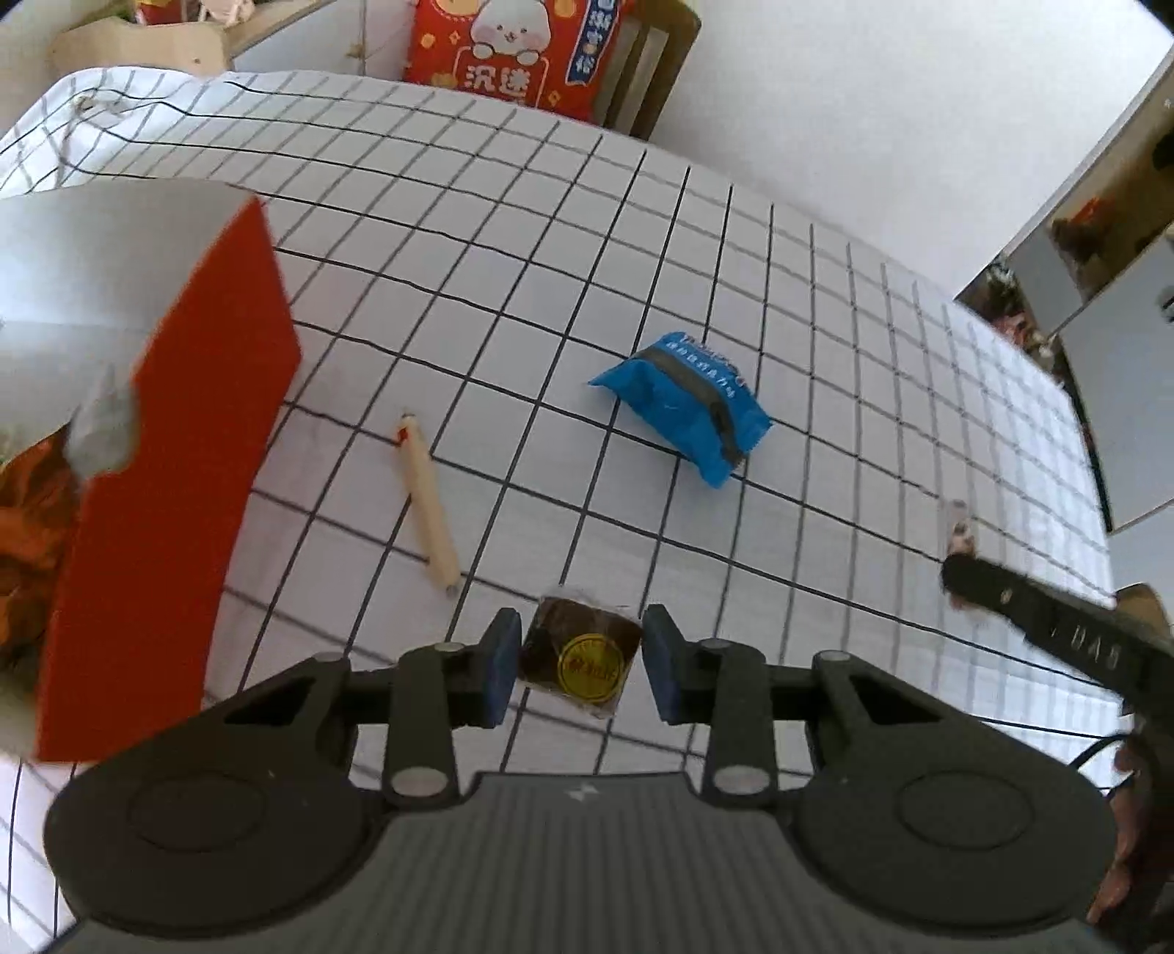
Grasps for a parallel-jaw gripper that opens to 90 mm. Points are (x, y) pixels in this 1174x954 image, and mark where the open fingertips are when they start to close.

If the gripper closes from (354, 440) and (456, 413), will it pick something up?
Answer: Yes

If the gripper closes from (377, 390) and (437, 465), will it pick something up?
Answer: No

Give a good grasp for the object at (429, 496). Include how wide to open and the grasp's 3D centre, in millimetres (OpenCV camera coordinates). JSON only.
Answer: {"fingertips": [[381, 465], [451, 456]], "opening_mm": 33, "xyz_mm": [-75, -13, 240]}

